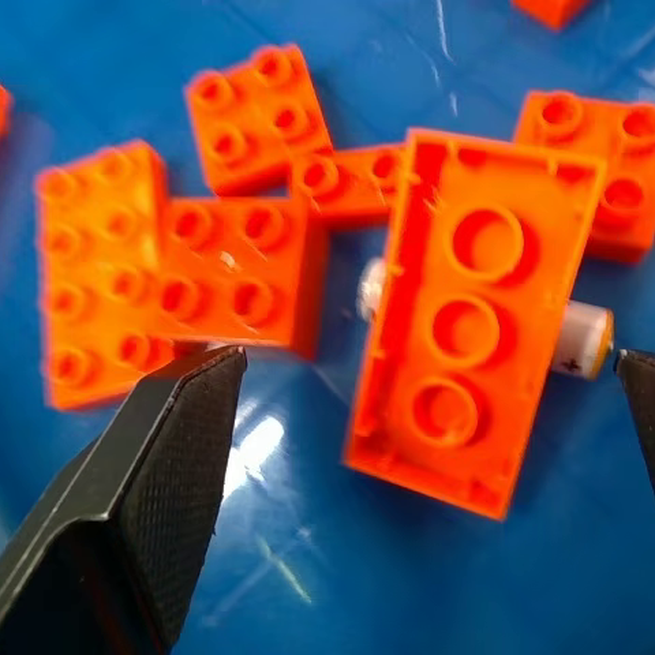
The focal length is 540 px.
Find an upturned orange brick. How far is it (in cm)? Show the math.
Location: (471, 354)
Edges: (413, 489), (510, 143)
Size in pixels = √((510 - 413)² + (489 - 143)²) = 359 px
True size ≈ 6.6 cm
Distance from the camera = focal length × true size / size in pixels = 540 × 6.6 / 359 = 9.9 cm
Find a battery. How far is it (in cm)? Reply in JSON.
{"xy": [588, 343], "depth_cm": 10.3}
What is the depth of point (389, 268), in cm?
9.9
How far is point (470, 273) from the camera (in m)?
0.10
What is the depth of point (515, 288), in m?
0.10
